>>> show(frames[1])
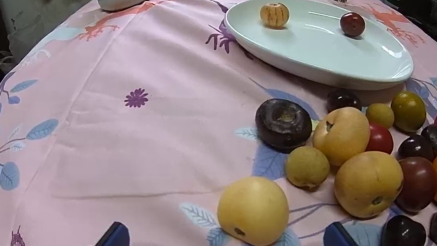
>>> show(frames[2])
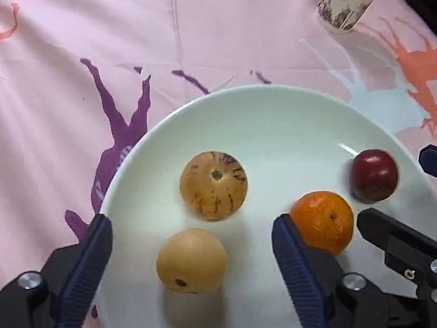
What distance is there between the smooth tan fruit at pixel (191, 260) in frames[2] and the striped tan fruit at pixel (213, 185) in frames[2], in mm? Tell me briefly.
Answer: Roughly 46 mm.
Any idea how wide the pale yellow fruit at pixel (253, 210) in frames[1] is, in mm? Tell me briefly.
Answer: About 39 mm.
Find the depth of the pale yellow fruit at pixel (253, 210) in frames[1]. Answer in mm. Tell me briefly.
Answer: Maybe 118 mm.
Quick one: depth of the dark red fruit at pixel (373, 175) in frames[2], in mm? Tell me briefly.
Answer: Roughly 200 mm.
